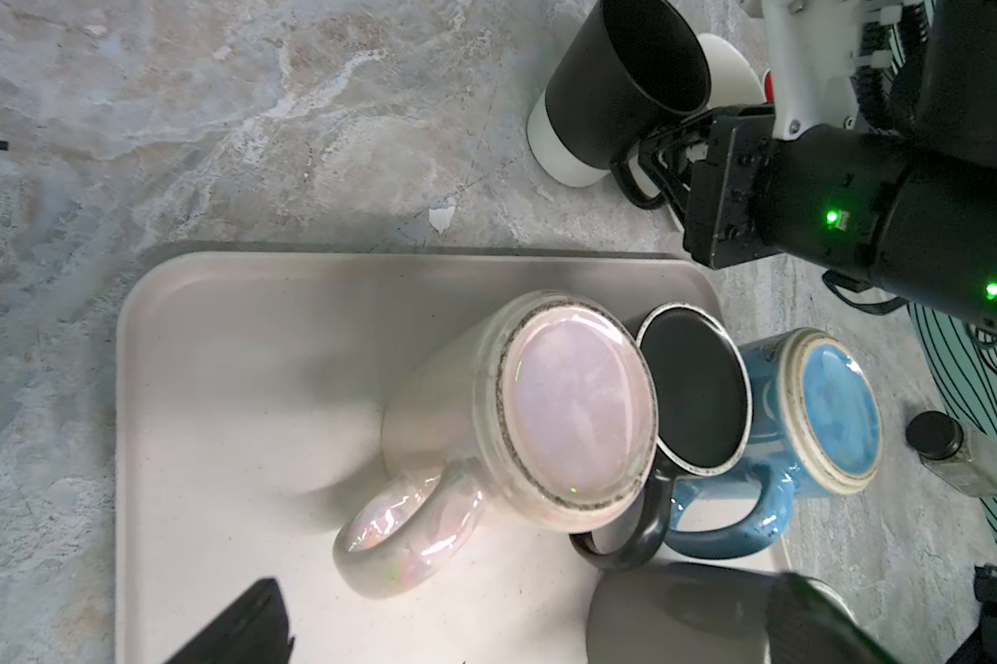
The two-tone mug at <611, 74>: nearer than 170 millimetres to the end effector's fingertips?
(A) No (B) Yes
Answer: A
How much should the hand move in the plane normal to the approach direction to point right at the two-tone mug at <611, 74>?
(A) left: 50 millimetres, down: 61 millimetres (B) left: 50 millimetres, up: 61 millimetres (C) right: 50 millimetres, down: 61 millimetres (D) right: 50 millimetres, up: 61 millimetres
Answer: D
